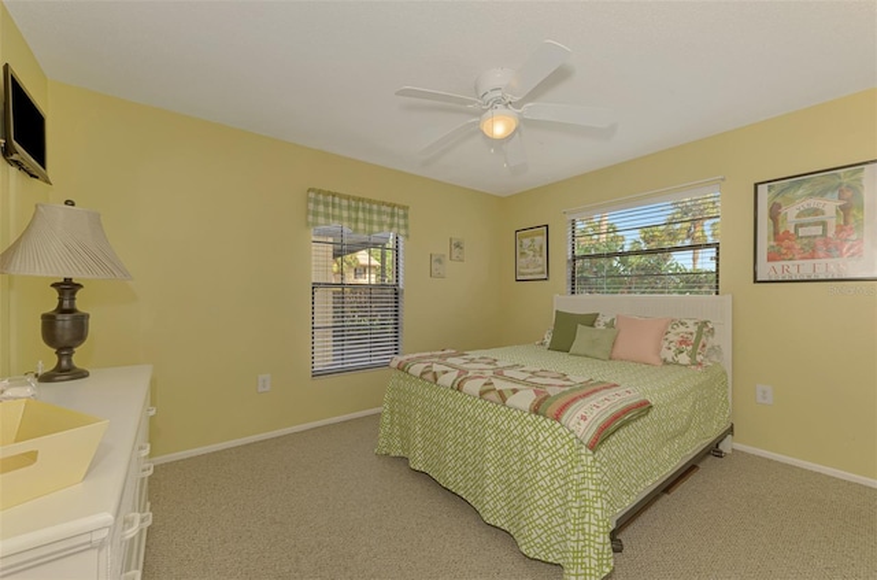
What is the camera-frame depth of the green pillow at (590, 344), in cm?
300.0
